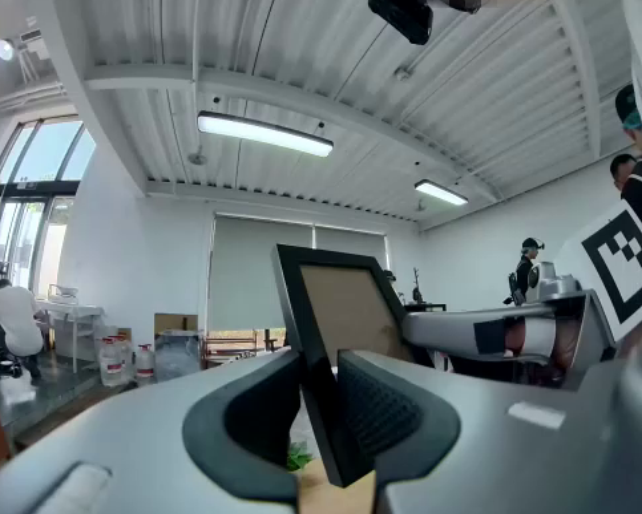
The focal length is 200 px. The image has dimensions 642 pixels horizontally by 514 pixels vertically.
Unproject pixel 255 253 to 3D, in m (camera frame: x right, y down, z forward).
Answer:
(-1.018, -0.063, 3.030)

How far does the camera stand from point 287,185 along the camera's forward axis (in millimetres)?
2835

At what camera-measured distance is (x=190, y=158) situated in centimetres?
155.1

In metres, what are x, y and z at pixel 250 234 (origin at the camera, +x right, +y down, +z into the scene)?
(-1.116, -0.361, 3.049)

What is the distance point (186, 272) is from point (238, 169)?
1574mm

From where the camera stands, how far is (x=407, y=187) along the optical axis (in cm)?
294.6

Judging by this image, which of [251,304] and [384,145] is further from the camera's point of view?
[251,304]

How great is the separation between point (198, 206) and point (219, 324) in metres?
1.779

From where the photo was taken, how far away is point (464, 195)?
3061mm

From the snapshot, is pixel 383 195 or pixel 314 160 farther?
pixel 383 195

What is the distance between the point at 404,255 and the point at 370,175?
7.230 feet

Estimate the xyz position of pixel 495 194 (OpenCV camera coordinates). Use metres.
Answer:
(3.013, -1.072, 2.762)

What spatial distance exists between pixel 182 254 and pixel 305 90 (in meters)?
2.491

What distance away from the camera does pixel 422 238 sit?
4.566 metres

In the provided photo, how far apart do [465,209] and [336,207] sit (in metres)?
2.517

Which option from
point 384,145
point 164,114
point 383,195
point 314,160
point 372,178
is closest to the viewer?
point 164,114

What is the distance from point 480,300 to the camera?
10.353 ft

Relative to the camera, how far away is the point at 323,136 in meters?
1.921

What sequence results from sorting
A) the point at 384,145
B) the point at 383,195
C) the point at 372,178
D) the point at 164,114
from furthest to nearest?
the point at 383,195
the point at 372,178
the point at 384,145
the point at 164,114

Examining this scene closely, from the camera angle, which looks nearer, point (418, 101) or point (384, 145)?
point (418, 101)

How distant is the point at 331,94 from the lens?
1426 mm

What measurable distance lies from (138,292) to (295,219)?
2619mm

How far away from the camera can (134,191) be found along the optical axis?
6.834 feet
